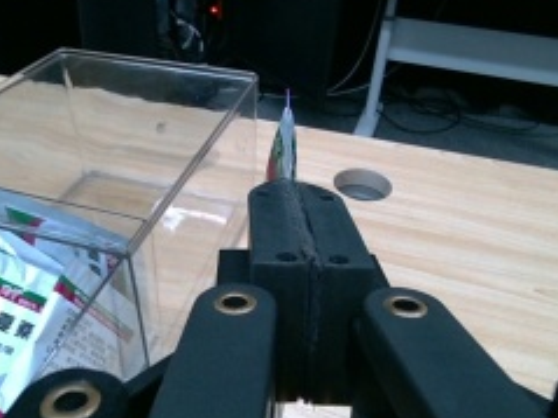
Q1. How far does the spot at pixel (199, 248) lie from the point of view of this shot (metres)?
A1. 0.289 metres

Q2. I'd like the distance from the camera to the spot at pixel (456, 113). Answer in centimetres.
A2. 203.9 centimetres

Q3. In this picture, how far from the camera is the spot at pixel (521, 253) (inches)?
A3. 15.0 inches

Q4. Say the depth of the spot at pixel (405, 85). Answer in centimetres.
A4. 216.3 centimetres

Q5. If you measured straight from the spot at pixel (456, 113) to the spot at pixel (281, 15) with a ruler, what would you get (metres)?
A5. 0.847 metres

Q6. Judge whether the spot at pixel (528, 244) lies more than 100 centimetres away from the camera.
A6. No

